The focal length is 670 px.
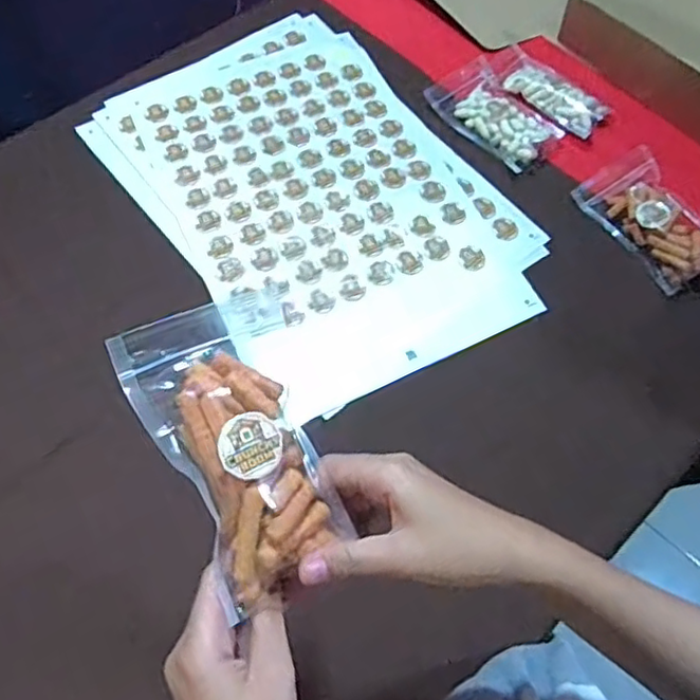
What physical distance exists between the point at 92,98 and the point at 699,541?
1.41 metres

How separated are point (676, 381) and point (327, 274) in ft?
1.24

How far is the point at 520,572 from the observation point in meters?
0.36

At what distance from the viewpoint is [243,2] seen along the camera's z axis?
0.90 metres

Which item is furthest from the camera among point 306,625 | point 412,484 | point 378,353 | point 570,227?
point 570,227

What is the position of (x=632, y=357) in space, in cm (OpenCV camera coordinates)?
(29.7, 0.4, 71.7)

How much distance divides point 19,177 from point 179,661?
650mm

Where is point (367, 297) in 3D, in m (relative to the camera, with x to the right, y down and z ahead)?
(0.019, -0.060, 0.731)

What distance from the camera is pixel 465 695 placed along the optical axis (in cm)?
51.3

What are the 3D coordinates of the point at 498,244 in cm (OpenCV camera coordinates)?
(17.0, -12.4, 76.4)

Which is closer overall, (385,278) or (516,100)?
(385,278)

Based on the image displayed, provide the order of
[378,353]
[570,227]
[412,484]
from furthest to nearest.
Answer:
[570,227] > [378,353] > [412,484]

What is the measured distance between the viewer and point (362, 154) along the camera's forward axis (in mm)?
806

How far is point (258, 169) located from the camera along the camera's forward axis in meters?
0.79

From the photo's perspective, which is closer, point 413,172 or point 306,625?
point 306,625

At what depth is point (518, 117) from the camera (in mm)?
797

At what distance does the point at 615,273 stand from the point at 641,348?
89 millimetres

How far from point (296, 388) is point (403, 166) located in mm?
311

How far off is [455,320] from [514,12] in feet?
2.10

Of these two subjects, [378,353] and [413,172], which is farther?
[413,172]

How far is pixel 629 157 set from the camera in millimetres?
769

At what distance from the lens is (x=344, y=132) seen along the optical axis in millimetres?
820

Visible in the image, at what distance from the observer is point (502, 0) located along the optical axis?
1.05 m
